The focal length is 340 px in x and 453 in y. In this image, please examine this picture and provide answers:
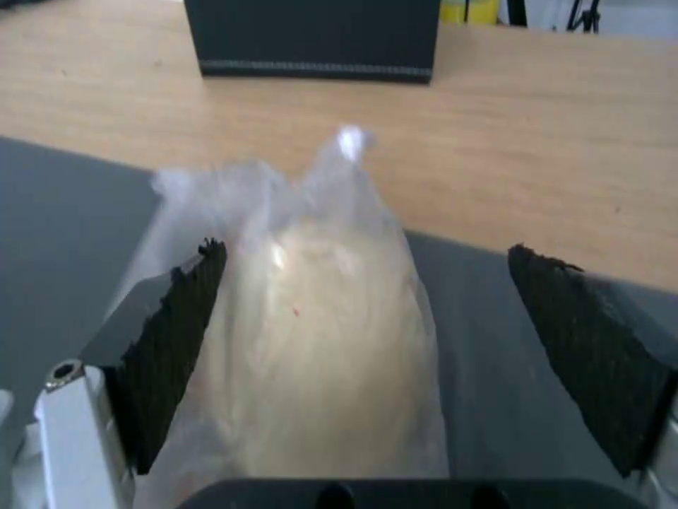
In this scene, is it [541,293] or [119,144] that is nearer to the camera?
[541,293]

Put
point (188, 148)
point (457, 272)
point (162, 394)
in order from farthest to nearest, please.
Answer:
point (188, 148) → point (457, 272) → point (162, 394)

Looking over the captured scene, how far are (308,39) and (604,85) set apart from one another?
0.24m

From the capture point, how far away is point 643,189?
0.20 metres

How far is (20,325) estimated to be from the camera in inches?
6.32

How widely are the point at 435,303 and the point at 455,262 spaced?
0.077 feet

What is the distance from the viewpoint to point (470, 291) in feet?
0.54

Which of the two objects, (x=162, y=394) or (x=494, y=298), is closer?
(x=162, y=394)

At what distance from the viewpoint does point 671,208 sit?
0.636 feet

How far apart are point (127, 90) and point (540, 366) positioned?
0.33 m

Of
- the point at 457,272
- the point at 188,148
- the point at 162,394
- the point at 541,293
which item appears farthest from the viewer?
the point at 188,148

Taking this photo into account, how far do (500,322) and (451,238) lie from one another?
0.04 metres

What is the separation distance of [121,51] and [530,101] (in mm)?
367

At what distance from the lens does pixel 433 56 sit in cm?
27.7

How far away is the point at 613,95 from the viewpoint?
0.26 metres

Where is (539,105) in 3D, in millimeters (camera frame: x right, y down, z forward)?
(151, -84, 256)

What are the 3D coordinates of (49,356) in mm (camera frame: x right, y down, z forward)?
(-130, 34, 151)

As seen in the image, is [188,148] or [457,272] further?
[188,148]

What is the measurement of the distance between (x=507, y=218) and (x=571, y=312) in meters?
0.11

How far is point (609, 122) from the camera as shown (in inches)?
9.55

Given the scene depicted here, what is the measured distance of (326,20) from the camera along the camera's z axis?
0.913ft

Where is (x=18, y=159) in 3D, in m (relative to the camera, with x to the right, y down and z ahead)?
(-0.221, -0.049, 0.232)

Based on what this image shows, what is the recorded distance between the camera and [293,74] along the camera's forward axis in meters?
0.29
